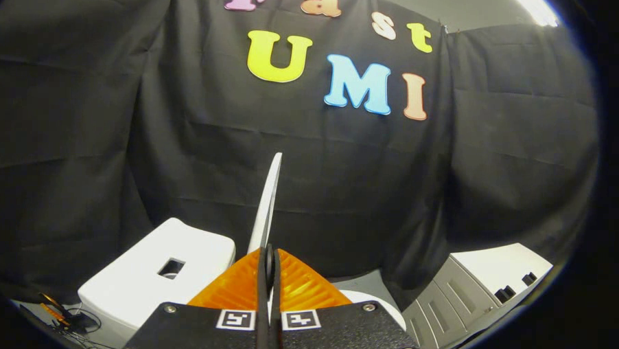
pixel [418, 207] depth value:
51.3 in.
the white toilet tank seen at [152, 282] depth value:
10.1 in.
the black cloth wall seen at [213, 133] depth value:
37.5 in.
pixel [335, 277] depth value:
51.7 in.
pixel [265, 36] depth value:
37.3 in.
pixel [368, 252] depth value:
51.0 in.
